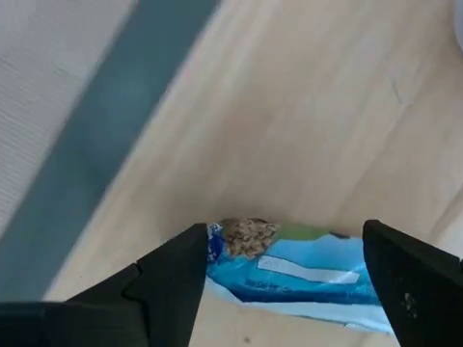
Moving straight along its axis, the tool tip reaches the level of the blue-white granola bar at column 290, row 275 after 8 millimeters.
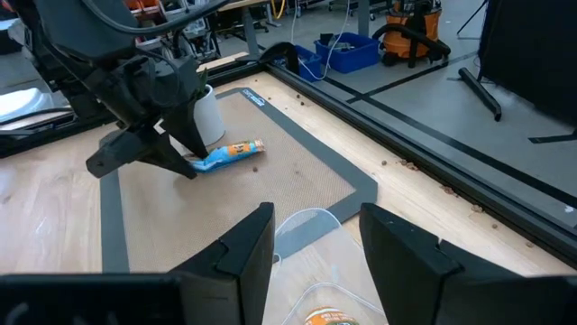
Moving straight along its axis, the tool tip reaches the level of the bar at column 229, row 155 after 275 millimeters.
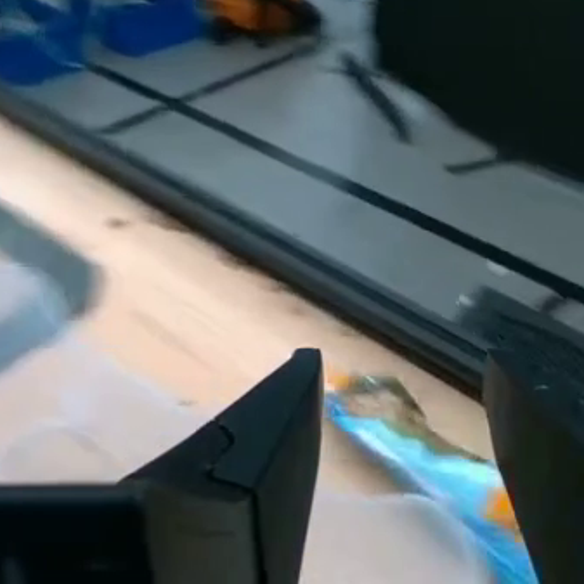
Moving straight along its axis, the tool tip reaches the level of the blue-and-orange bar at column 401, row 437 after 105 millimeters.
